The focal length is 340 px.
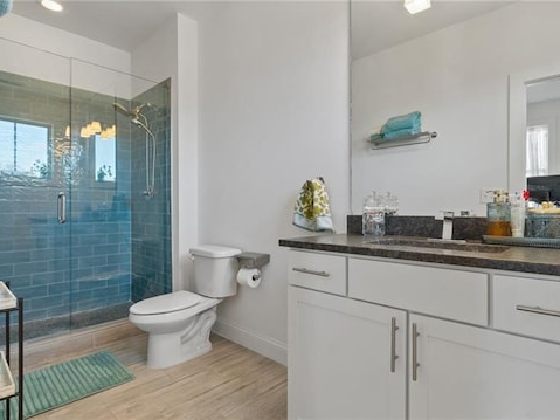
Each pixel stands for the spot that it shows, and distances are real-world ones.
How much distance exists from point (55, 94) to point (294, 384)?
3051 mm

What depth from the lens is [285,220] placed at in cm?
218

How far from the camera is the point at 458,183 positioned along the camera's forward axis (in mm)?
1548

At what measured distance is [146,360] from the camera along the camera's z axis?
7.35 ft

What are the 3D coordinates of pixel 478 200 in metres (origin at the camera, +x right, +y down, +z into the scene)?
(0.88, -0.04, 1.49)

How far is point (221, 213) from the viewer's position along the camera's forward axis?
2.64 m

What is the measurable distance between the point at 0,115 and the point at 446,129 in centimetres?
320

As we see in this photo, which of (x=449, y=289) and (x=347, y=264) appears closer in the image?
(x=449, y=289)

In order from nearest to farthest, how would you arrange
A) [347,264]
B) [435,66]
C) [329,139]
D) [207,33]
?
[347,264] < [435,66] < [329,139] < [207,33]

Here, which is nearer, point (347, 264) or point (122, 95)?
point (347, 264)

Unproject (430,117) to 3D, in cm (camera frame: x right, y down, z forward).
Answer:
(73, -45, 163)

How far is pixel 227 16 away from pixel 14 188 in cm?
216

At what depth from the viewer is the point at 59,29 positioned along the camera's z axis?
3.04m

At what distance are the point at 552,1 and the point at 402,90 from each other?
25.2 inches

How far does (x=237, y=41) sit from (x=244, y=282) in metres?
1.73

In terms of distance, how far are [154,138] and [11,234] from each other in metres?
1.37

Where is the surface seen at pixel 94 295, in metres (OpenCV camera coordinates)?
(-1.67, 0.77, 3.10)

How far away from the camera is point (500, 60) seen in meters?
1.44

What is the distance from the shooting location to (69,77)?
3026 mm

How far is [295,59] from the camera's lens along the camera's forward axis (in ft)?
6.97

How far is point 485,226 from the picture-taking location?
1453 mm

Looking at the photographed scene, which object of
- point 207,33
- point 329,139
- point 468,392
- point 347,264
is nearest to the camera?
point 468,392
